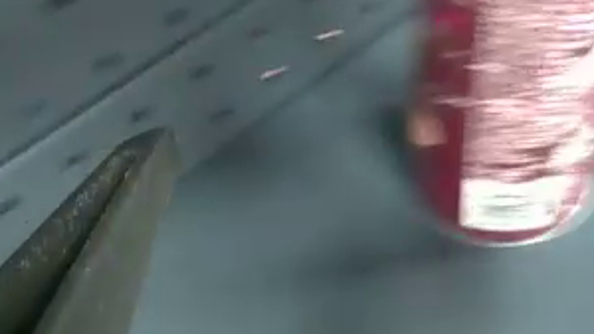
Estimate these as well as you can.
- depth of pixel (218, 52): 221 mm.
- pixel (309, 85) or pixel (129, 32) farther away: Pixel (309, 85).
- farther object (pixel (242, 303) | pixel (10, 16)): Pixel (242, 303).
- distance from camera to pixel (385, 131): 243 mm.
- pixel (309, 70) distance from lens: 254 mm.
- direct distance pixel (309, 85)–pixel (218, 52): 50 mm.
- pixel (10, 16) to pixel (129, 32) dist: 33 mm.
